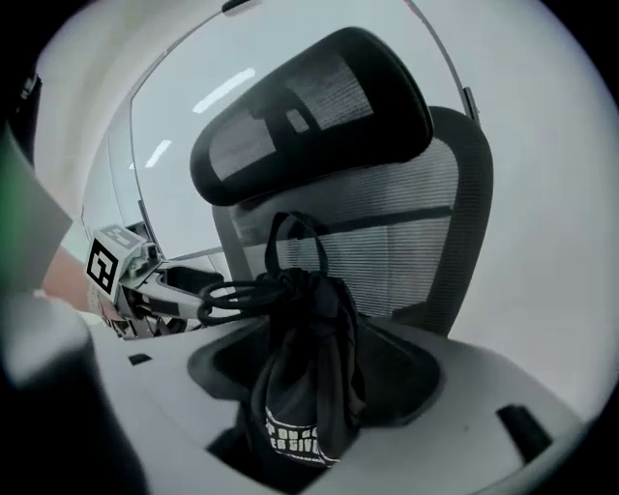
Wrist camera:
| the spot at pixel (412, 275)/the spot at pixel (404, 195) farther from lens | spot at pixel (412, 275) |
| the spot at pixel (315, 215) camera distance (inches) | 8.5 |
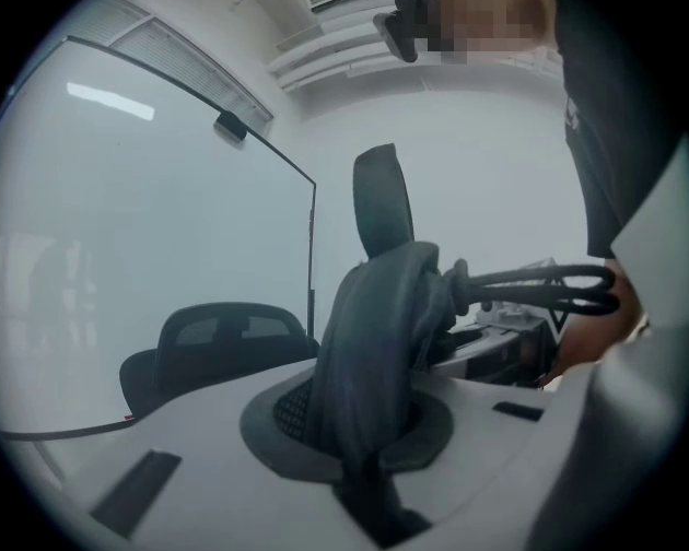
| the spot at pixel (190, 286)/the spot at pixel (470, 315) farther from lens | spot at pixel (470, 315) |
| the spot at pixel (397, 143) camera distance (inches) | 33.2 |
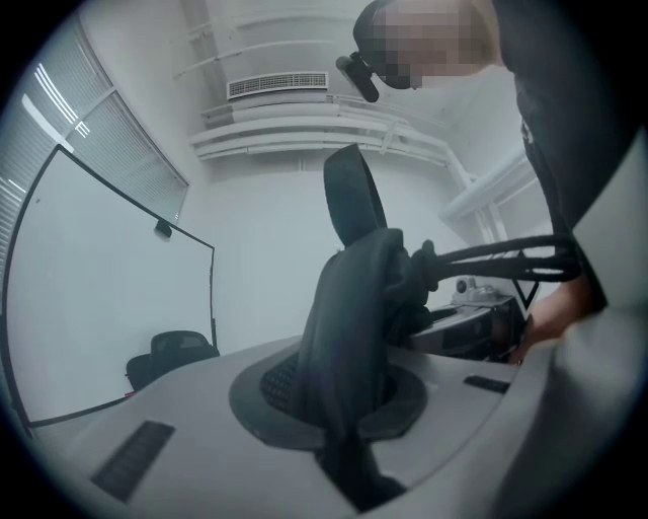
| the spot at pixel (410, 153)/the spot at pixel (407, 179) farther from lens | spot at pixel (407, 179) |
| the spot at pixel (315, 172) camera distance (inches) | 63.0 |
